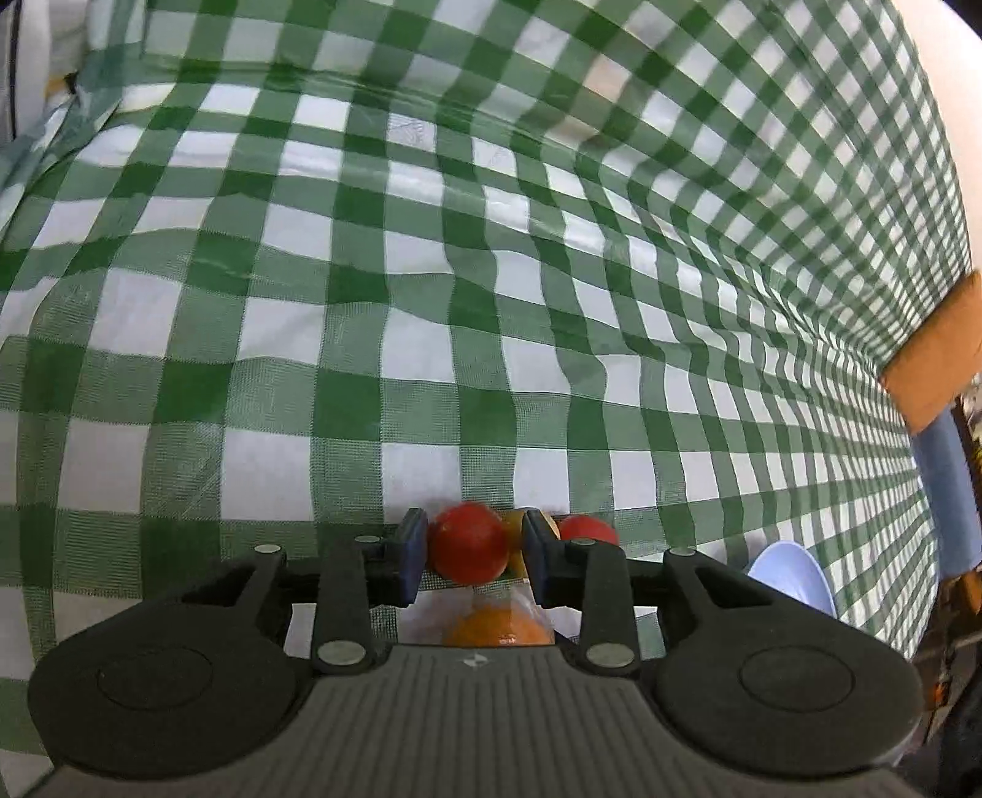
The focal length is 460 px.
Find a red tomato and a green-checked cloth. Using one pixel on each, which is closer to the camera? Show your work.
Red tomato: at (468, 538), depth ≈ 14.7 cm
Green-checked cloth: at (342, 264), depth ≈ 19.5 cm
Compare the depths: 14.7 < 19.5
Answer: red tomato
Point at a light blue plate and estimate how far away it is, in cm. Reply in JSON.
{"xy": [785, 566], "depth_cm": 26.0}
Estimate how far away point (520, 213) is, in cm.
27.5
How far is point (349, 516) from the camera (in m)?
0.156
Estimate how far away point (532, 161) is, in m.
0.311
